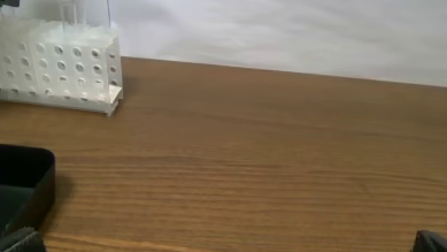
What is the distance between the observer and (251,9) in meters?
0.587

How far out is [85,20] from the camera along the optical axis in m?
0.606

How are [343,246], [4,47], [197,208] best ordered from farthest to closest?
[4,47] → [197,208] → [343,246]

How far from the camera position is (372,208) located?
365 mm

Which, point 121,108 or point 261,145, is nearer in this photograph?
point 261,145

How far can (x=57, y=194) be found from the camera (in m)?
0.347

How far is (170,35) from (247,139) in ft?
0.846

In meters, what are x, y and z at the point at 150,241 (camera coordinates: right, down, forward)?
(-0.060, 0.095, 0.310)

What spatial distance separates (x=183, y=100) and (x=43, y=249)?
42.9cm

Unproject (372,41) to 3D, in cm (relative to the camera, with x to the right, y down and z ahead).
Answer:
(24.0, -13.6, 60.5)

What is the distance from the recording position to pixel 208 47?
622mm

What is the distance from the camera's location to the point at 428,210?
0.369 meters

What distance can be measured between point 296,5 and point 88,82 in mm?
332

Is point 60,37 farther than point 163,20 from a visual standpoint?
No

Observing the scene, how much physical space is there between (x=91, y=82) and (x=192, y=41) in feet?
0.713

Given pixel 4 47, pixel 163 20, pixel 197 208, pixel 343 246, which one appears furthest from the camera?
pixel 163 20

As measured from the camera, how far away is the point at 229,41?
24.22 inches

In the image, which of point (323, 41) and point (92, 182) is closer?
point (92, 182)

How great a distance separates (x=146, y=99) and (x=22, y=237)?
433 millimetres

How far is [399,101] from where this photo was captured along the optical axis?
575mm

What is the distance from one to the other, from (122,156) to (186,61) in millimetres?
275

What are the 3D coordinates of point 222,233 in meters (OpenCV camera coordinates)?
(-0.001, 0.093, 0.324)

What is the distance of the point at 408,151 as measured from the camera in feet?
1.510
